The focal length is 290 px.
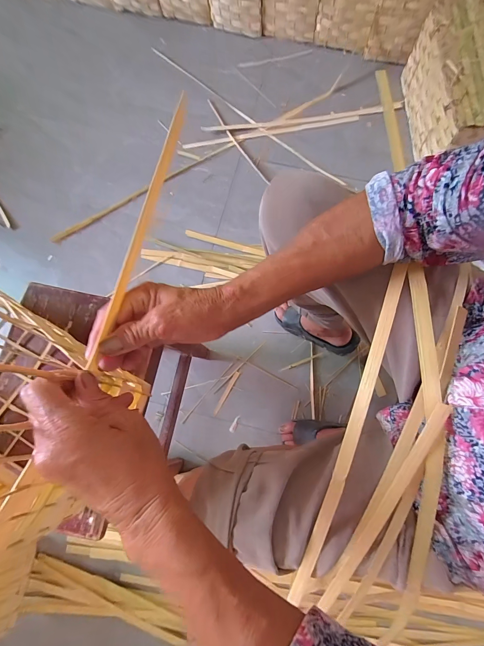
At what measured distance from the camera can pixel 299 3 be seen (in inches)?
38.46

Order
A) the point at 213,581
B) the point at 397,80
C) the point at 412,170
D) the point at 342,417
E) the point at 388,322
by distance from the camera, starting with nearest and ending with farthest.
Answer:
the point at 213,581
the point at 412,170
the point at 388,322
the point at 342,417
the point at 397,80

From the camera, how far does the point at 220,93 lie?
106.2 centimetres

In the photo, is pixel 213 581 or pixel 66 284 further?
pixel 66 284

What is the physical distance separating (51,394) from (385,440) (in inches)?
14.71

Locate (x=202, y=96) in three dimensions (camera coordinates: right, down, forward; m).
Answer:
(-0.119, -0.752, 1.055)

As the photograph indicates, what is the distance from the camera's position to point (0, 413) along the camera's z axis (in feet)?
1.372

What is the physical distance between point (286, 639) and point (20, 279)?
41.62 inches

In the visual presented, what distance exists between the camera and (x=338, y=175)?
93.4 centimetres

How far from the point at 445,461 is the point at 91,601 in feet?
2.810

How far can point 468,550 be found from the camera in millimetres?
265

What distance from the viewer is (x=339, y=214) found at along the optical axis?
287mm

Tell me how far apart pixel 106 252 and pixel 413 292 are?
2.895ft

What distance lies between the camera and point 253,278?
29.2 centimetres

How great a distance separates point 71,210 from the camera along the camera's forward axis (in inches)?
38.24

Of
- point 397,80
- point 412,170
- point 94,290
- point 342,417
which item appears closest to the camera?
point 412,170

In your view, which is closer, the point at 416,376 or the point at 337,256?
the point at 337,256

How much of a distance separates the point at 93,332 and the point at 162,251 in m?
0.652

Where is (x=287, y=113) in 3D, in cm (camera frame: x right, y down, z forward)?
(15.9, -66.4, 98.0)

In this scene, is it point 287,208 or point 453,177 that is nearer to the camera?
point 453,177

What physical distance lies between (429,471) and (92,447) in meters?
0.310

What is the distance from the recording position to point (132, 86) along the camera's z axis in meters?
1.091

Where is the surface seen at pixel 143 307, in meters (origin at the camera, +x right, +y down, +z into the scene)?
(-0.093, -0.011, 0.293)
